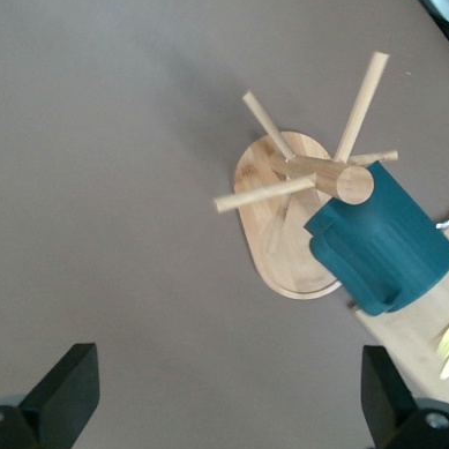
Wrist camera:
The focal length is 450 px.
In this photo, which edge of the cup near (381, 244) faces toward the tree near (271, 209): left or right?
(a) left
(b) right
a
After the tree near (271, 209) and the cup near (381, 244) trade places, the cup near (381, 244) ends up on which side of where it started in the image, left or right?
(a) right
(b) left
b
